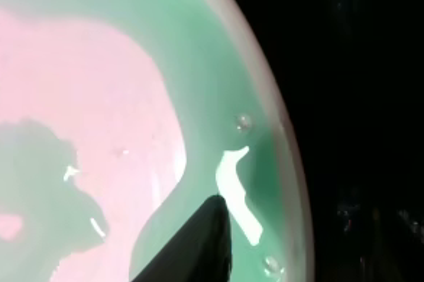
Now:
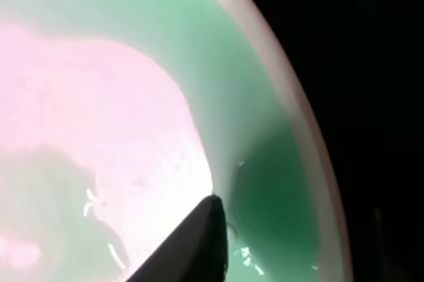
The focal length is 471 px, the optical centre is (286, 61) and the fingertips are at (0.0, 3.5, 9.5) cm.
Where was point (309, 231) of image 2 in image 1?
[274, 195]
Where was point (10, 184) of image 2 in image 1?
out of view
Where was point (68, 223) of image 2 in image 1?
[50, 193]
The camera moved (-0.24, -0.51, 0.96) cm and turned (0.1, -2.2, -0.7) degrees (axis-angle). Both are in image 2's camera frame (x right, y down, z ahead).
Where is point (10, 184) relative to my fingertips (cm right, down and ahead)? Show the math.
Same point in image 1: out of view, so can't triangulate
Depth ≈ 11.6 cm
Right of the camera = (x - centre x) × depth / focal length = (10 - 286) × 11.6 / 471 = -6.8 cm
Down from the camera = (y - centre y) × depth / focal length = (184 - 61) × 11.6 / 471 = 3.0 cm
From the fingertips = (right, down, depth) - fingertips = (-6.8, 3.0, 11.6) - (0.0, 3.5, 9.5) = (-6.8, -0.5, 2.1) cm
Would the fingertips close on that exact spot? no
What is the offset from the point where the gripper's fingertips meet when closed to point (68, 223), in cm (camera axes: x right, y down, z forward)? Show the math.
Same point in image 1: (50, 193)
Lens distortion: small
Without the rotation = (50, 193) rotated by (-0.1, 2.2, 0.7) degrees = (71, 189)
Shift in y = 189 - 223 = -34 px
Pixels from centre = 189 - 61 = 128 px
Depth = (focal length × move down - pixels from centre × move ahead) / shift = (471 × (-0.51) - 128 × 0.96) / (-34) = (-240.21 - 122.88) / (-34) = -363.09 / (-34) = 10.7 cm
Right of the camera = (x - centre x) × depth / focal length = (68 - 286) × 10.7 / 471 = -5.0 cm
Down from the camera = (y - centre y) × depth / focal length = (223 - 61) × 10.7 / 471 = 3.7 cm
From the fingertips = (right, down, depth) - fingertips = (-5.0, 3.7, 10.7) - (0.0, 3.5, 9.5) = (-5.0, 0.2, 1.2) cm
Would the fingertips close on that exact spot? maybe
